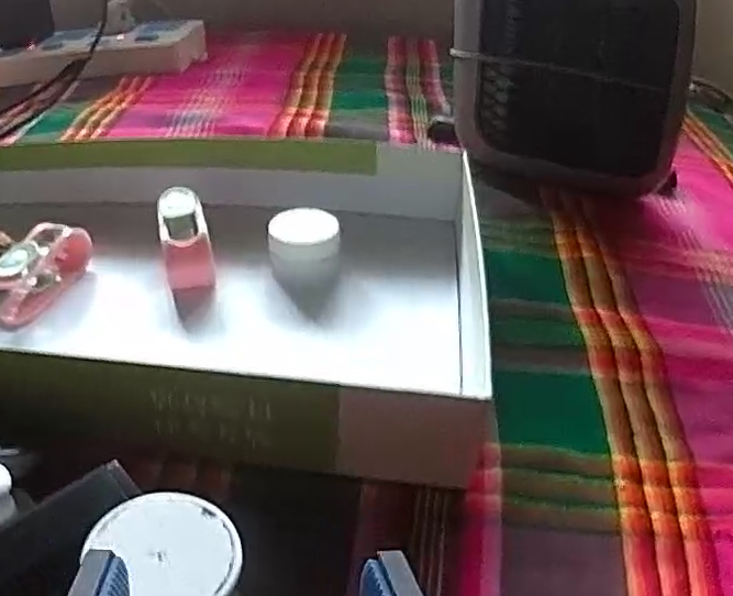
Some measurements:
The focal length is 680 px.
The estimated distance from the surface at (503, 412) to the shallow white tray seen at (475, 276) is 1.7 inches.
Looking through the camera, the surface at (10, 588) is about 4.8 inches away.
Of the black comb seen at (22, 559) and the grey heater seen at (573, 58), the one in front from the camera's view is the black comb.
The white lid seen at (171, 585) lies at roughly 4.8 inches from the camera.
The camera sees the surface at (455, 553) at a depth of 6.6 inches.
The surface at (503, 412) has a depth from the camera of 8.2 inches.
